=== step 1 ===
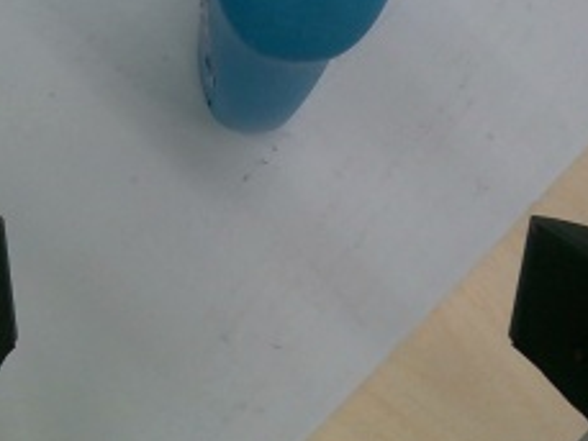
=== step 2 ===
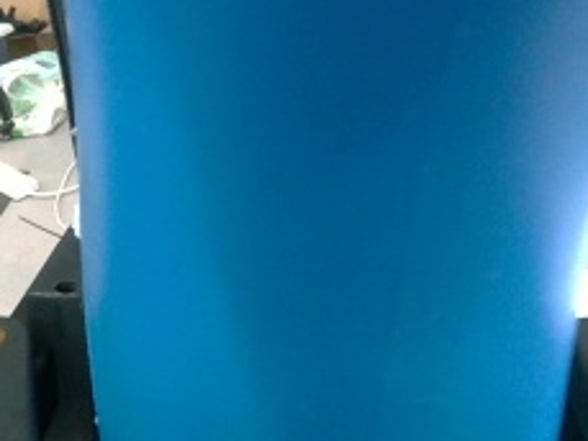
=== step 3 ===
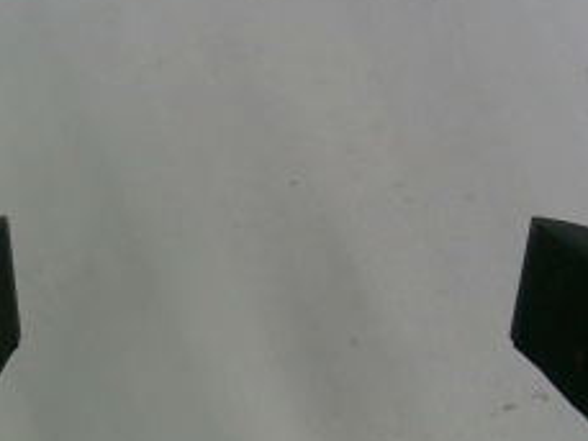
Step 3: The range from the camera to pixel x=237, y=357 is 205 millimeters.
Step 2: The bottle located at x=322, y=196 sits 46 millimeters from the camera.
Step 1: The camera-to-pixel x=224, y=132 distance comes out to 284 millimeters.
